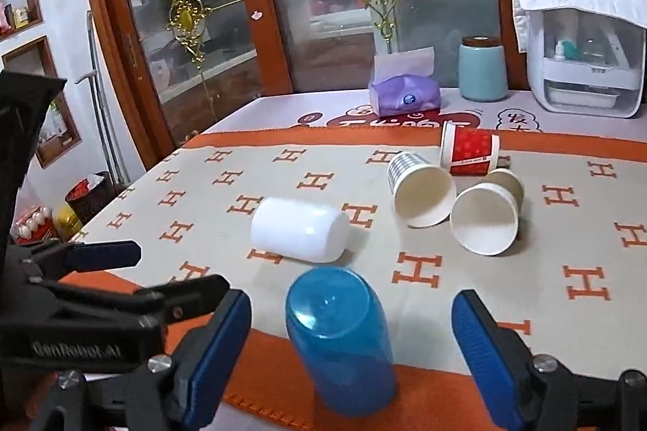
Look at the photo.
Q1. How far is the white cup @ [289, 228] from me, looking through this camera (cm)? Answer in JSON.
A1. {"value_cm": 34.3}

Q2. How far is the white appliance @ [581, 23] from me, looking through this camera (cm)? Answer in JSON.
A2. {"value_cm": 49.0}

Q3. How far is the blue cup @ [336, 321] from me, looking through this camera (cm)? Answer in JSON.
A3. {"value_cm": 18.0}

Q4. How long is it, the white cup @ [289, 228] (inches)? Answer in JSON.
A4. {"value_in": 4.1}

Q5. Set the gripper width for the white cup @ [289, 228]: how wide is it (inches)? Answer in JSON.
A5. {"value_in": 2.3}

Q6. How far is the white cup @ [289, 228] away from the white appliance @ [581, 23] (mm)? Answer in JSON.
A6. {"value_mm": 654}

